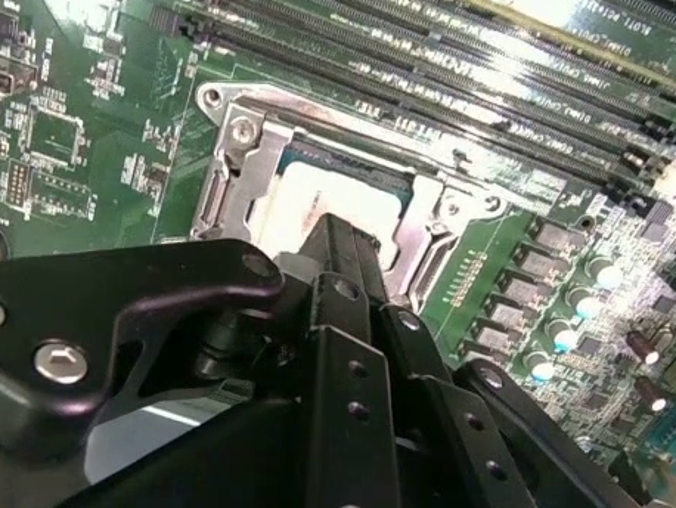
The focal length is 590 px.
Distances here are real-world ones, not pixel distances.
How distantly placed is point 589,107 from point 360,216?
7.5cm

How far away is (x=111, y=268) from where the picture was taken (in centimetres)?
9.1

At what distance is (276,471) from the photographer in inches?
3.01

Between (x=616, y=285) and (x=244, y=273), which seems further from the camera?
(x=616, y=285)

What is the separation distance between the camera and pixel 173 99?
0.594 feet

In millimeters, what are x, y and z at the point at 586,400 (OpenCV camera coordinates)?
(96, 57, 230)

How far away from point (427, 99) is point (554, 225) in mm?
58

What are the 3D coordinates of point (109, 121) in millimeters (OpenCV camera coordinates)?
(-73, -42, 184)

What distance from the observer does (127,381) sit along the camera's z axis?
93 mm

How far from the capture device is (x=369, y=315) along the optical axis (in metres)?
0.132

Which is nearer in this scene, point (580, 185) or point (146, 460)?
point (146, 460)

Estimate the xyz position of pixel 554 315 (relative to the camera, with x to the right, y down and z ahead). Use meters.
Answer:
(0.077, 0.022, 0.214)

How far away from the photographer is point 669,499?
0.726 ft

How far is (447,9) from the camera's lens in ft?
0.555

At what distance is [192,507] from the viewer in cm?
6.5

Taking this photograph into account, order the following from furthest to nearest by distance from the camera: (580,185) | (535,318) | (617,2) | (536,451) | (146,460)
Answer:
(535,318), (580,185), (617,2), (536,451), (146,460)

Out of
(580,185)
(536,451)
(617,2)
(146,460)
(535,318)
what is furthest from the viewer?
(535,318)

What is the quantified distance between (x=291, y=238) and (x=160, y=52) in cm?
7.0

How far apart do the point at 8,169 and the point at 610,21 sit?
0.192 meters

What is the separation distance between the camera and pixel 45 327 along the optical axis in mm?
73

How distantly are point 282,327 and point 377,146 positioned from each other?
8.7 cm

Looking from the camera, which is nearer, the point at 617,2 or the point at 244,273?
the point at 244,273

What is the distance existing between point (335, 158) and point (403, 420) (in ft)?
0.329
